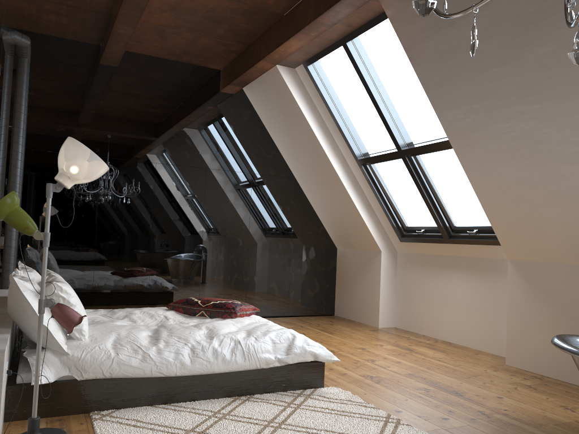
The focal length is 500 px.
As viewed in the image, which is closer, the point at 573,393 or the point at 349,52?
the point at 573,393

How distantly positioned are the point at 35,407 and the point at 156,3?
3.90m

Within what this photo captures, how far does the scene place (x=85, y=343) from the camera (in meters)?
3.08

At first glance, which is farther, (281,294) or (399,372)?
(281,294)

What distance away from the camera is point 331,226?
7.33m

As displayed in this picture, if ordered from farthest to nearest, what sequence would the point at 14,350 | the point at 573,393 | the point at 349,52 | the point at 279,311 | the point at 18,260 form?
the point at 279,311 > the point at 18,260 > the point at 349,52 > the point at 573,393 > the point at 14,350

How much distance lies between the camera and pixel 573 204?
3.91 metres

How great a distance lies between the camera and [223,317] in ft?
14.1

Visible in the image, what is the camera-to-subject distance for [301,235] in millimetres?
7317

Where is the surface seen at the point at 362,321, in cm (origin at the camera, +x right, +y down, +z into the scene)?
(101, 144, 690)

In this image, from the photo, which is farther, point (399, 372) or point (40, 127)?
point (40, 127)

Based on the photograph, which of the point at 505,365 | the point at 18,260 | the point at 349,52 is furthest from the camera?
the point at 18,260

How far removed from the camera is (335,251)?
7.57 metres

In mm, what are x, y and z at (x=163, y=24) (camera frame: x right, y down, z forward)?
(-1360, -2087, 5420)

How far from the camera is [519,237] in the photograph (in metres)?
4.56

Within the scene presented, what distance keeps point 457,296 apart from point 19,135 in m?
5.21

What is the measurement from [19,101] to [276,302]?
4057 mm

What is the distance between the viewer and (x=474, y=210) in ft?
17.2

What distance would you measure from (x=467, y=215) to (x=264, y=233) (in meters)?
2.82

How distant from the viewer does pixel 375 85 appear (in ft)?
17.3

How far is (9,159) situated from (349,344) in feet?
14.2

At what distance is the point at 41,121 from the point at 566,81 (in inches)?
210

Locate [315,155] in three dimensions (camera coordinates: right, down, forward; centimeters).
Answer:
(34, -79, 649)
